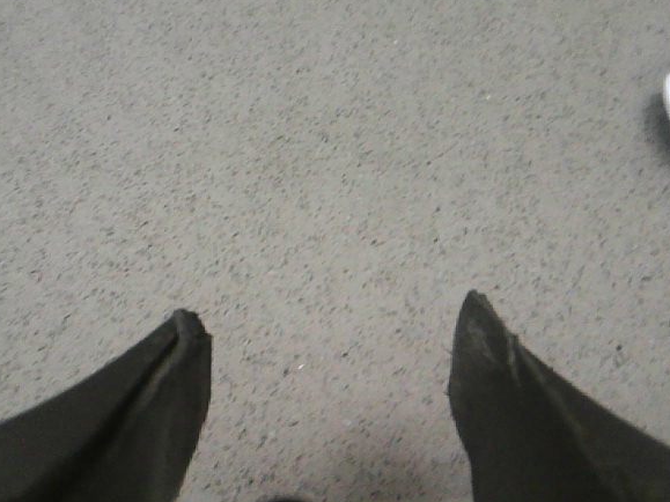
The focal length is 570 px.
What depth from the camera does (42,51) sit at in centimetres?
41.7

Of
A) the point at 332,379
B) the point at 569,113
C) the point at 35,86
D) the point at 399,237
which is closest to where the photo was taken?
the point at 332,379

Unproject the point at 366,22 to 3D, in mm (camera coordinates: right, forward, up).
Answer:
(22, 401, 164)

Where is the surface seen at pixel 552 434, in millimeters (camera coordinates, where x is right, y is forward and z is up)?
(31, 81, -26)

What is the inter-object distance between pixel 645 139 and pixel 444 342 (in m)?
0.174

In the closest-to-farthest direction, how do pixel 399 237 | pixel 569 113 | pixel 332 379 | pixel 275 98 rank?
pixel 332 379 → pixel 399 237 → pixel 569 113 → pixel 275 98

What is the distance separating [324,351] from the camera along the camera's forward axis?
10.99 inches

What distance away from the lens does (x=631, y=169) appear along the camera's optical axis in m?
0.316

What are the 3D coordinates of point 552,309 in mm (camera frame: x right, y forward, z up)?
(106, 279, -28)

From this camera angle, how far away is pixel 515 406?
9.3 centimetres

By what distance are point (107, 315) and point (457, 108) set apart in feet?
0.775

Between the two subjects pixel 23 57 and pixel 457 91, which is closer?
pixel 457 91

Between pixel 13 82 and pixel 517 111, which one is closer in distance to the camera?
pixel 517 111

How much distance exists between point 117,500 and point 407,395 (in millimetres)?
198

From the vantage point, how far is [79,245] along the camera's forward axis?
0.325m

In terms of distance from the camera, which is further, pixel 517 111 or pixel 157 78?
pixel 157 78

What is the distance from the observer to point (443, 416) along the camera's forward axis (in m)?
0.258

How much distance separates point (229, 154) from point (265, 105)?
44 millimetres

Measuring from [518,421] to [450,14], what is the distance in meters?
0.367

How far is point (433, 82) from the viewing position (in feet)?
1.198

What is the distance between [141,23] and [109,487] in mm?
417

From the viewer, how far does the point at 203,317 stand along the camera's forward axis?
29.4cm

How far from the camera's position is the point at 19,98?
0.392 m
